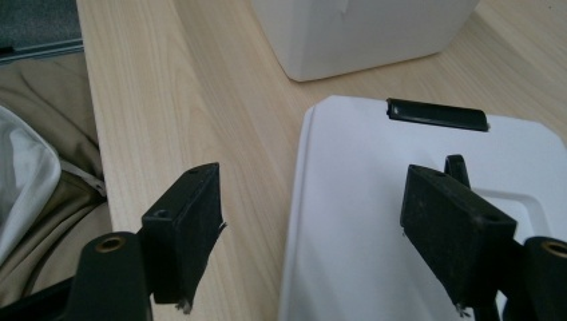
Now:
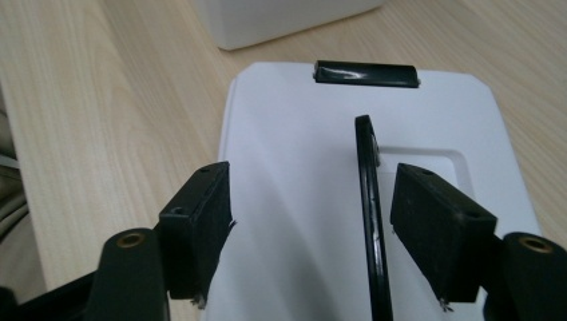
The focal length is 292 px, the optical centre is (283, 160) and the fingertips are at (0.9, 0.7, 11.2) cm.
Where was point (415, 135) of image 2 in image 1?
[486, 177]
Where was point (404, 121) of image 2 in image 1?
[476, 162]
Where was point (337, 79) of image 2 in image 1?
[410, 117]
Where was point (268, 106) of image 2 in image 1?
[344, 137]
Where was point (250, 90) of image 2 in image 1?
[328, 121]
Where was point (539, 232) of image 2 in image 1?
out of view
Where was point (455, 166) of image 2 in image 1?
[529, 211]
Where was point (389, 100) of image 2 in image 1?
[460, 141]
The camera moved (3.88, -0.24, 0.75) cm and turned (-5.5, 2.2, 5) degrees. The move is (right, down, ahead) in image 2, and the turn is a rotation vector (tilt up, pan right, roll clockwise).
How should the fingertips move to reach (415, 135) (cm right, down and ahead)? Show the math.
Same point in image 1: (486, 177)
Lens distortion: small
Without the rotation = (486, 177) rotated by (5.5, -2.2, -5) degrees = (470, 132)
Parallax in x = 470 - 415 = 55 px
Pixels from centre = 470 - 283 = 187 px
Depth = (focal length * move right - pixels from centre * move ahead) / parallax = (292 * 3.88 - 187 * 0.75) / 55 = (1132.96 - 140.25) / 55 = 992.71 / 55 = 18.0 cm
Right of the camera = (x - centre x) * depth / focal length = (415 - 283) * 18.0 / 292 = 8.1 cm
Down from the camera = (y - centre y) * depth / focal length = (135 - 160) * 18.0 / 292 = -1.5 cm
From the fingertips = (right, down, depth) - fingertips = (8.1, -1.5, 18.0) - (0.9, 0.7, 11.2) = (7.2, -2.2, 6.8) cm
Between the fingers? no
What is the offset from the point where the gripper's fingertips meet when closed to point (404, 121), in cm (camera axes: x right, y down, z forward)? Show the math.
Same point in image 1: (476, 162)
Lens distortion: small
Without the rotation = (476, 162) rotated by (5.5, -2.2, -5) degrees = (460, 118)
Parallax in x = 460 - 404 = 56 px
Pixels from centre = 460 - 283 = 177 px
Depth = (focal length * move right - pixels from centre * move ahead) / parallax = (292 * 3.88 - 177 * 0.75) / 56 = (1132.96 - 132.75) / 56 = 1000.21 / 56 = 17.9 cm
Right of the camera = (x - centre x) * depth / focal length = (404 - 283) * 17.9 / 292 = 7.4 cm
Down from the camera = (y - centre y) * depth / focal length = (121 - 160) * 17.9 / 292 = -2.4 cm
From the fingertips = (right, down, depth) - fingertips = (7.4, -2.4, 17.9) - (0.9, 0.7, 11.2) = (6.5, -3.1, 6.7) cm
Between the fingers? no
